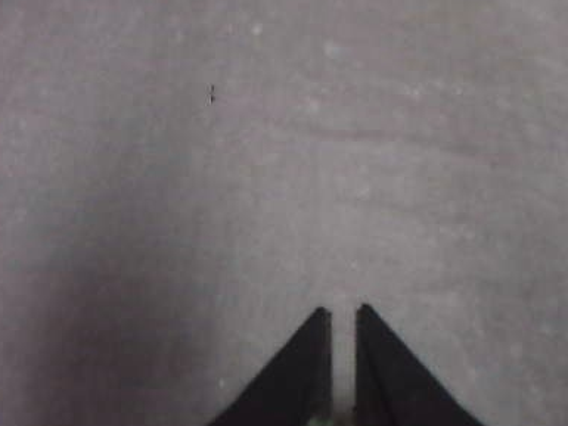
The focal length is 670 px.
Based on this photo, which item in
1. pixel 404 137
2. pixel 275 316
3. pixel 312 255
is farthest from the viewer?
pixel 404 137

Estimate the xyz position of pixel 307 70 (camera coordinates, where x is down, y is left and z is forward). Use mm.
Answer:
(-116, -19, 536)

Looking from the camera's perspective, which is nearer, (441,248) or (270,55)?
(441,248)

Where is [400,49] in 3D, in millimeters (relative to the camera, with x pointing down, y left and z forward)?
(-147, -104, 588)

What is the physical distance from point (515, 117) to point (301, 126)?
0.708ft

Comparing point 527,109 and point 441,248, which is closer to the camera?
point 441,248

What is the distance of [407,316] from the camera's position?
1.454 feet

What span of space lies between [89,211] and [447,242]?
248 millimetres

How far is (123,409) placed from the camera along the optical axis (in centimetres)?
36.2

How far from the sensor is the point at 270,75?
51.9 cm

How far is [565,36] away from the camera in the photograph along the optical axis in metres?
0.689

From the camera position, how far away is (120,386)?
36.7 cm

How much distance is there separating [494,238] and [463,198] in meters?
0.039

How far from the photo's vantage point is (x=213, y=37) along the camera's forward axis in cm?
52.1

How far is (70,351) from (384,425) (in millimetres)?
311

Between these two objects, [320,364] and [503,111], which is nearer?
[320,364]

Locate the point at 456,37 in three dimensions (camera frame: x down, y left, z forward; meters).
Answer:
(-0.169, -0.166, 0.624)

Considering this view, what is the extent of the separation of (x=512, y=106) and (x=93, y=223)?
15.14 inches

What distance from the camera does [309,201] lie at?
1.534 ft

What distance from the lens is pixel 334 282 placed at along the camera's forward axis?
1.440ft

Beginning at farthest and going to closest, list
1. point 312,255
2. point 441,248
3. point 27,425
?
point 441,248
point 312,255
point 27,425

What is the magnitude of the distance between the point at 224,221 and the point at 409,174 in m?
0.156

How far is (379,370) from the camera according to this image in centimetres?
9.6
